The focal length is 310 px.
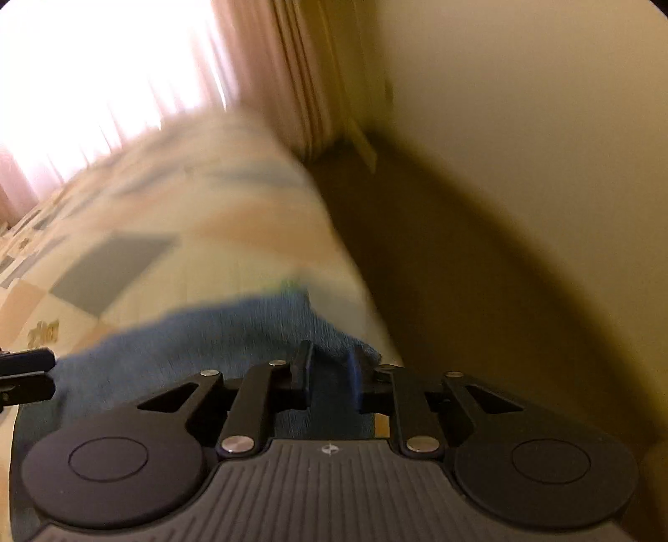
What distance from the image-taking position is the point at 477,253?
103.4 centimetres

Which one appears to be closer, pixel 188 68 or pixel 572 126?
pixel 572 126

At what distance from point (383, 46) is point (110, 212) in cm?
136.6

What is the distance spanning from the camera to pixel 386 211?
127.9 centimetres

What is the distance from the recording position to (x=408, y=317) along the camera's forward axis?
923 mm

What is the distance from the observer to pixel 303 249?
29.0cm

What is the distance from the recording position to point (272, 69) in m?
1.269

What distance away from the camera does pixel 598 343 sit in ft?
2.253

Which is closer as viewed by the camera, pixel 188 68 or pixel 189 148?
pixel 189 148

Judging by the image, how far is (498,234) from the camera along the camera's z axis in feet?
3.433

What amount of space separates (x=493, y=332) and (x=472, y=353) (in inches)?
4.02

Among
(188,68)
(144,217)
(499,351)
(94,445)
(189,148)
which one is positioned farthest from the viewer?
(188,68)

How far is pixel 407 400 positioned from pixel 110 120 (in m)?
1.839

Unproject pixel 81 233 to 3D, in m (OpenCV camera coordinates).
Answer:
(-0.389, -0.078, 0.359)

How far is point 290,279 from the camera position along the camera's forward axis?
0.256 m

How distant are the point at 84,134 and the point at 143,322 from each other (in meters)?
1.702

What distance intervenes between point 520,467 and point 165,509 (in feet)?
0.211

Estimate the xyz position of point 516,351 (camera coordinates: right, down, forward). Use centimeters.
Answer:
(52.1, 19.4, 76.8)

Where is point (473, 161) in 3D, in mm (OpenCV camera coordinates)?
(518, -458, 1018)

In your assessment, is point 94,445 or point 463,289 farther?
point 463,289

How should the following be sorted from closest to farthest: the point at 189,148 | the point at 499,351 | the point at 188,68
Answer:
the point at 189,148 → the point at 499,351 → the point at 188,68

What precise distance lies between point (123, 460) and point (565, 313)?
1092 mm

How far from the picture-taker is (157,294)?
0.256 metres
